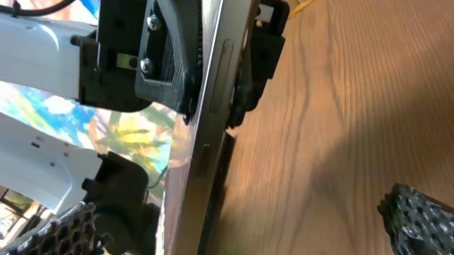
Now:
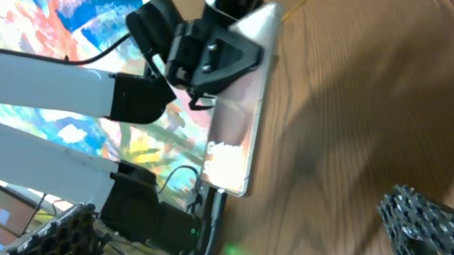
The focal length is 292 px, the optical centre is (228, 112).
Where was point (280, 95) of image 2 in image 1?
[295, 92]
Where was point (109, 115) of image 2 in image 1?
moved
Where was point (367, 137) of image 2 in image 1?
[411, 163]
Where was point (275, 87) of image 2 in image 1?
[289, 82]
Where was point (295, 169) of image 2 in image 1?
[311, 186]
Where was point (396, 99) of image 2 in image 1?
[453, 121]
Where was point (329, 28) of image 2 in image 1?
[359, 22]
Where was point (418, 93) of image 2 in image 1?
out of view
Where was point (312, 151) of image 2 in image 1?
[335, 168]
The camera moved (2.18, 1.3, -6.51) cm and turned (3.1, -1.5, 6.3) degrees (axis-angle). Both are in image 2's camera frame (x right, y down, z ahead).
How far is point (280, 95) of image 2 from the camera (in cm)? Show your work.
In image 1: (295, 92)
Lens distortion: small
Without the rotation = (295, 92) rotated by (-3.1, 1.5, -6.3) degrees = (301, 100)
Parallax in x = 301 - 280 = 21 px
Pixels from centre = 301 - 228 = 73 px
Depth = (focal length * move right - pixels from centre * move ahead) / parallax = (292 * 2.18 - 73 * (-6.51)) / 21 = (636.56 - (-475.23)) / 21 = 1111.79 / 21 = 52.9 cm
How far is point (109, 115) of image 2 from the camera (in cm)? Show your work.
In image 1: it moved, so can't triangulate
Depth: about 34.4 cm
